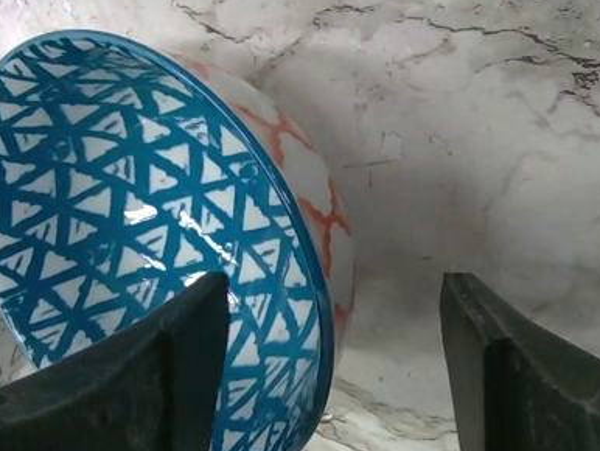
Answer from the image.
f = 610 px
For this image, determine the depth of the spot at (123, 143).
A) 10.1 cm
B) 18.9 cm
B) 18.9 cm
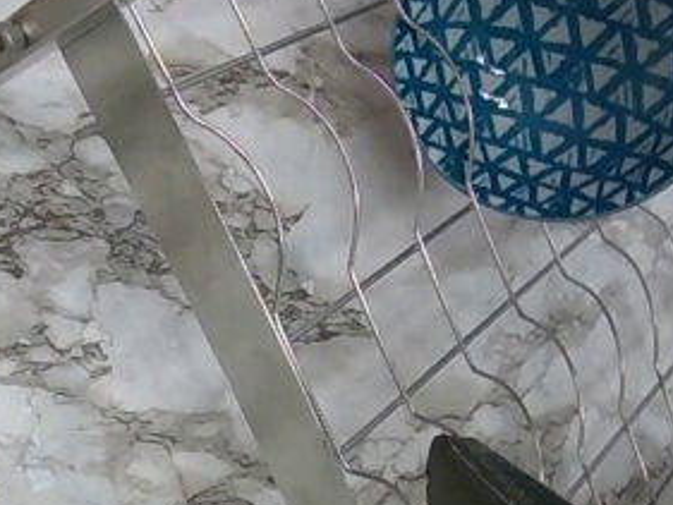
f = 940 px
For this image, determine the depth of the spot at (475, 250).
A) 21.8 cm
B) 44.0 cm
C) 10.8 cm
B) 44.0 cm
